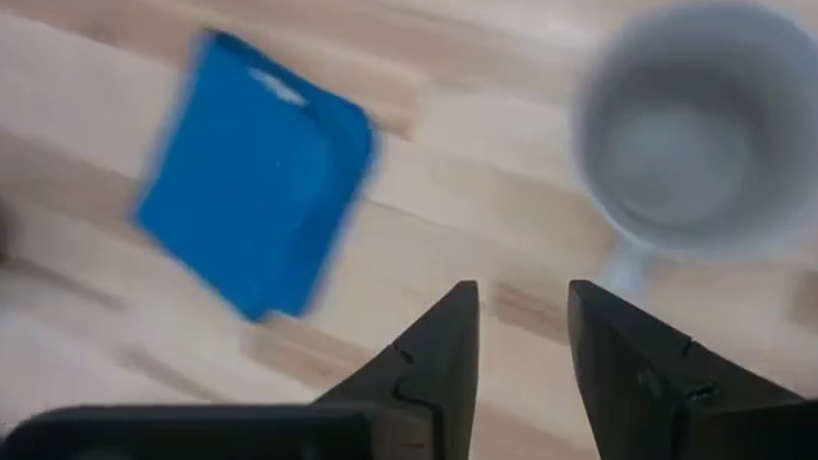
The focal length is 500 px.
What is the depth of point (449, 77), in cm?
31.0
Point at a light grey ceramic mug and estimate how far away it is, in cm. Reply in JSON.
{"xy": [714, 116], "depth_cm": 27.6}
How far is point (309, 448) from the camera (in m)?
0.036
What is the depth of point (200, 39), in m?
0.350
